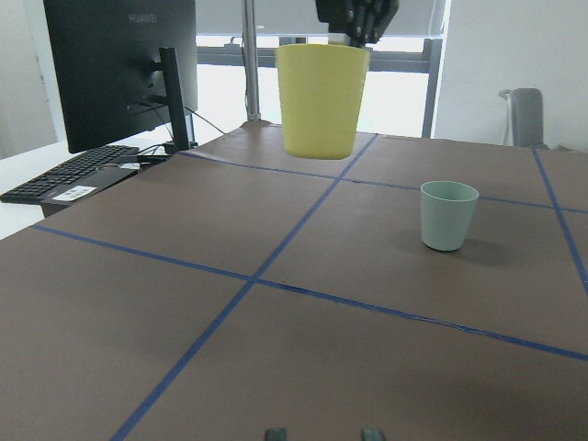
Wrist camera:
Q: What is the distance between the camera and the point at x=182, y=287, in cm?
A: 53.6 cm.
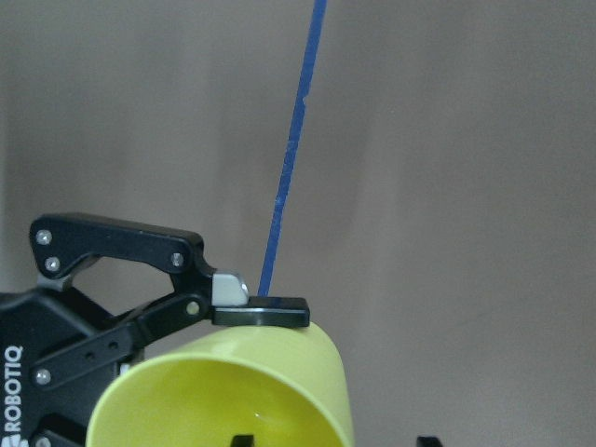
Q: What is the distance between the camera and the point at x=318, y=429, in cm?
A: 18.9 cm.
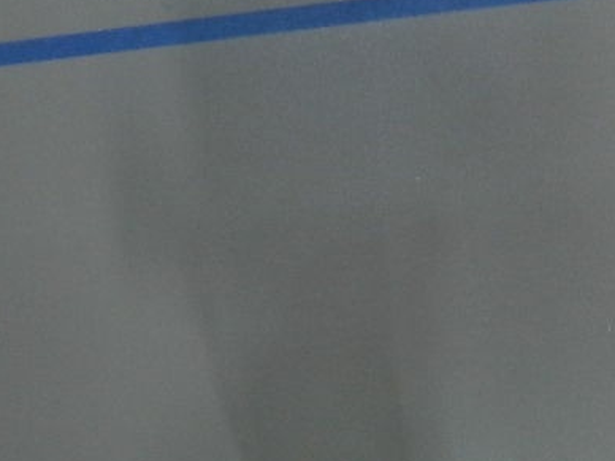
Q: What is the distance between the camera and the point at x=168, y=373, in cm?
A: 31.5 cm.
